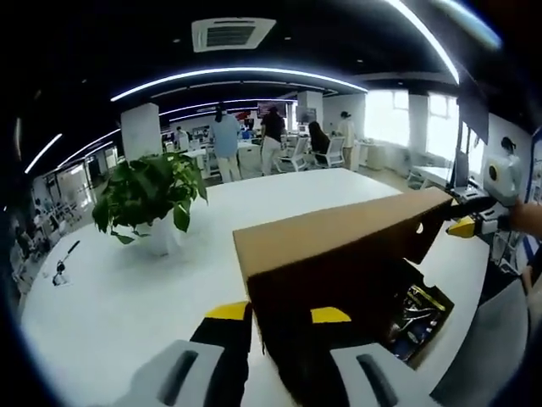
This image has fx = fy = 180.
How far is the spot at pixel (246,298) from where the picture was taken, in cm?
I'd estimate 33.9 cm.

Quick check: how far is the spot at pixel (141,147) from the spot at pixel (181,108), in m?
They're about 1.997 m apart.

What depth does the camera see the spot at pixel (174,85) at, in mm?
The camera is 2960 mm from the spot at pixel (174,85).

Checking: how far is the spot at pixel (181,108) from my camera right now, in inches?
The camera is 178.5 in from the spot at pixel (181,108).

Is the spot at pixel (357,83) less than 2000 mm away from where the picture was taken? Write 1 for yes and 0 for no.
0

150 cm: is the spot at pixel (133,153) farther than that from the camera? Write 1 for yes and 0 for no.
1

